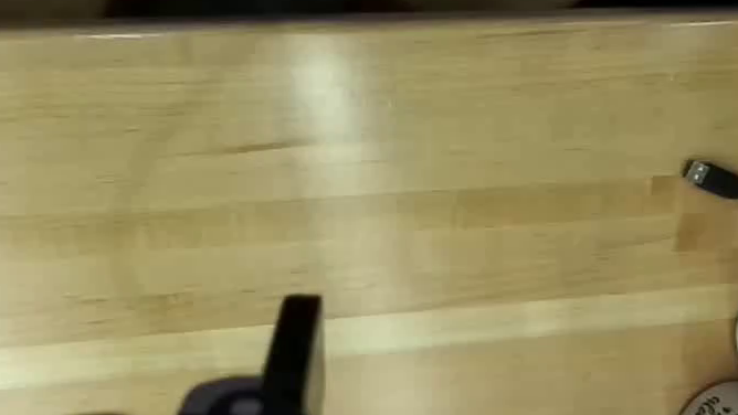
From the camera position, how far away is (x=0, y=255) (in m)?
0.46

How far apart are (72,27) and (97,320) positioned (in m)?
0.17

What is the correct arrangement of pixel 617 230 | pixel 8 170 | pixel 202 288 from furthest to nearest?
1. pixel 617 230
2. pixel 202 288
3. pixel 8 170

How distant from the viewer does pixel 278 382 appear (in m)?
0.12

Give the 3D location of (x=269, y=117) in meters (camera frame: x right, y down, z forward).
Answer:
(-0.055, -0.050, 0.457)

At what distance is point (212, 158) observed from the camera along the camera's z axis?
0.46 meters

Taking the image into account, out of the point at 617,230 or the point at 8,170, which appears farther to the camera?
the point at 617,230

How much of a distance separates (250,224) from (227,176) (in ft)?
0.10

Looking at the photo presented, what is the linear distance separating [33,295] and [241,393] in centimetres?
39.2

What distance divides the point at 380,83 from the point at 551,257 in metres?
0.16

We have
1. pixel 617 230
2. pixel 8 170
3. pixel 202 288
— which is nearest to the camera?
pixel 8 170

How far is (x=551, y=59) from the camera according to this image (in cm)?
47.6

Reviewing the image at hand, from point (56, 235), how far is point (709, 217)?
0.41 m

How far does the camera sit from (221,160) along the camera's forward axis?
46.0cm

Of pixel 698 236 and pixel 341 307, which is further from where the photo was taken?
pixel 698 236

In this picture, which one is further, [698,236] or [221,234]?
[698,236]

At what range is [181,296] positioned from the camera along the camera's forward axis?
18.79 inches

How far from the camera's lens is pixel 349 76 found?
457 mm

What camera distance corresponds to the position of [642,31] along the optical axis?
1.581 ft

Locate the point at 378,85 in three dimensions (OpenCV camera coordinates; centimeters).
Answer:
(0.6, -6.9, 46.2)

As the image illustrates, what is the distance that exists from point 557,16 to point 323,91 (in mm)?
144

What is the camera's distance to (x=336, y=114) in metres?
0.46

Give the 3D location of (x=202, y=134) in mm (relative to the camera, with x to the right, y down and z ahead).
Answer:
(-92, -40, 453)
